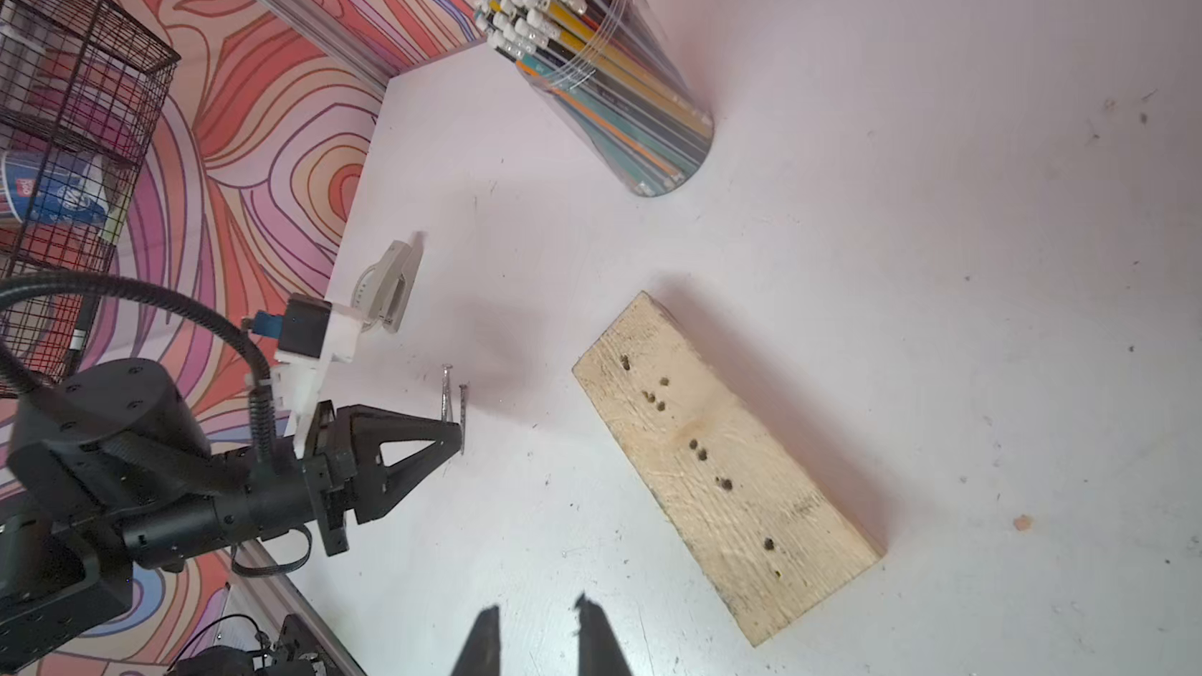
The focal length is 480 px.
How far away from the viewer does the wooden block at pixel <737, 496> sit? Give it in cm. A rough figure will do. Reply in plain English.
In this image, the depth of the wooden block at pixel <737, 496> is roughly 28 centimetres.
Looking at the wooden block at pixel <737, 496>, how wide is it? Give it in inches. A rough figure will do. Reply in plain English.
The width of the wooden block at pixel <737, 496> is 3 inches.
